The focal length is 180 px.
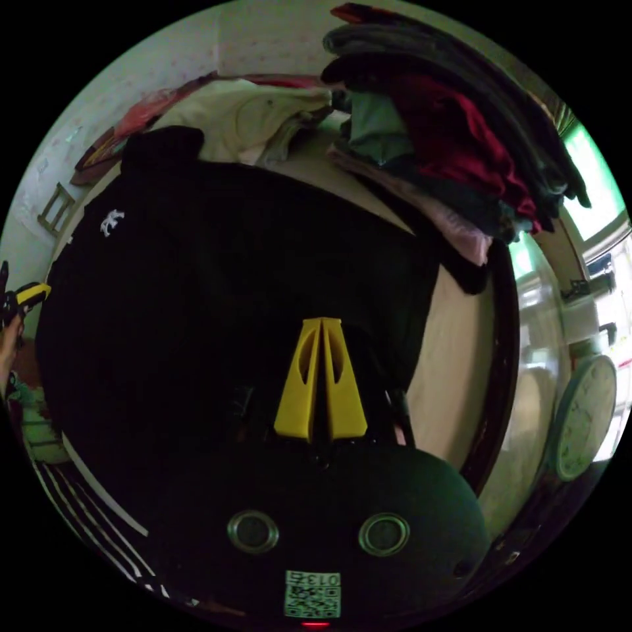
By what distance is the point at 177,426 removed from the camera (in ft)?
0.463

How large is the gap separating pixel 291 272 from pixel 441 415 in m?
0.255

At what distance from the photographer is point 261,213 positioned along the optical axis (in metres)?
0.198

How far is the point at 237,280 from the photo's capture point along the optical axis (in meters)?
0.180

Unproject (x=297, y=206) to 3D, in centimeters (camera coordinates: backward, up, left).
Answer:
(-20.9, 14.7, 2.6)

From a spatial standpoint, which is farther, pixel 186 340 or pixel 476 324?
pixel 476 324

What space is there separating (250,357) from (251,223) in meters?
0.153

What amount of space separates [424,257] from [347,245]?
0.117 meters

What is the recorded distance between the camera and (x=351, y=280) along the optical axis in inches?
7.96

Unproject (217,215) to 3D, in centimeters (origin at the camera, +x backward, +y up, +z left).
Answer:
(-18.8, 13.2, 12.6)

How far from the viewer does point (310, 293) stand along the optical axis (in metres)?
0.191

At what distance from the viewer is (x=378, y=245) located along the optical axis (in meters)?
0.218

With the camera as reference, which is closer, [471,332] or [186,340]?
[186,340]

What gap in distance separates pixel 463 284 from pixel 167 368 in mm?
404

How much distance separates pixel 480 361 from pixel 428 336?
0.120 meters

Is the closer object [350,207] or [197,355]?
[197,355]

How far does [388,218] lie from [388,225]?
0.023 m

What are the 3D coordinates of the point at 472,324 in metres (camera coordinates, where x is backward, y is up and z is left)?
(-0.224, -0.004, -0.234)

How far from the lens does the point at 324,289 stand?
19.4cm

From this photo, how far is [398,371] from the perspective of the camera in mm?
193

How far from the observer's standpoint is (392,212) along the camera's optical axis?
242 mm
